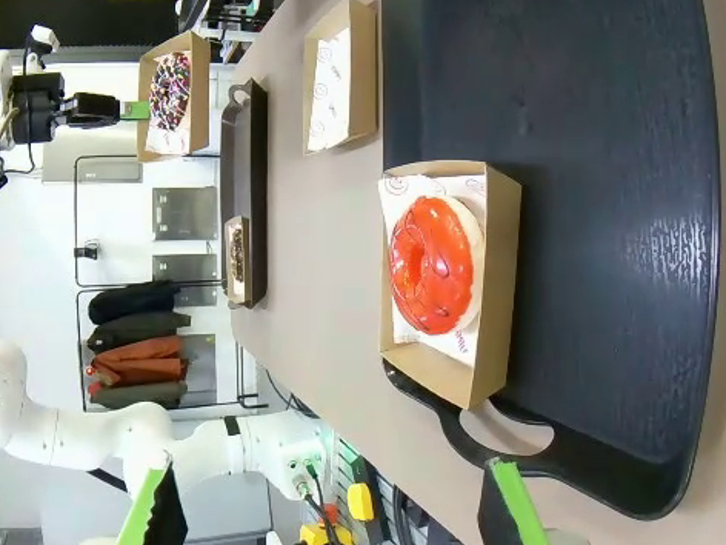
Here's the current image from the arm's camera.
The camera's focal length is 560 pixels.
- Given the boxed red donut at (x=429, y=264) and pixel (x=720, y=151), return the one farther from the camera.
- The boxed red donut at (x=429, y=264)
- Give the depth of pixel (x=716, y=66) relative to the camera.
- ~20 centimetres
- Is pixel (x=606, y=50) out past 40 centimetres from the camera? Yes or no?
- No
